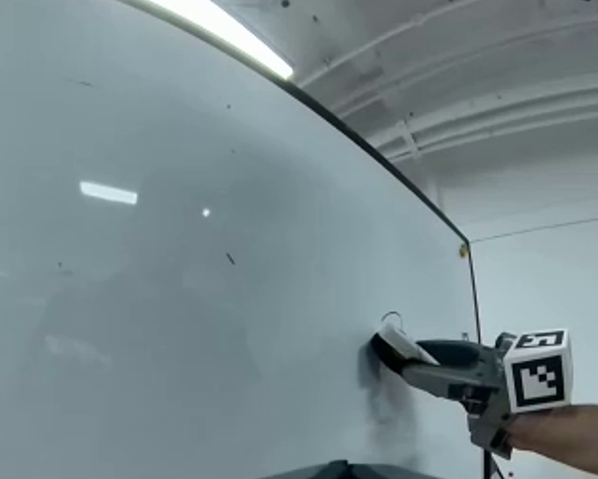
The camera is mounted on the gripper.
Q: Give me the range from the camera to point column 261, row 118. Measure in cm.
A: 34.4 cm.
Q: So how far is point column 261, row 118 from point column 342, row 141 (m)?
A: 0.158 m.
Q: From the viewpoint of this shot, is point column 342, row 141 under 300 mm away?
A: No.
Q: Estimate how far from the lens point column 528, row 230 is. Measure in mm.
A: 1600 mm.
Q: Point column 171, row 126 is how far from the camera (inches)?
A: 10.3 in.
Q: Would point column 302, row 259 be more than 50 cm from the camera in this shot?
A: No.
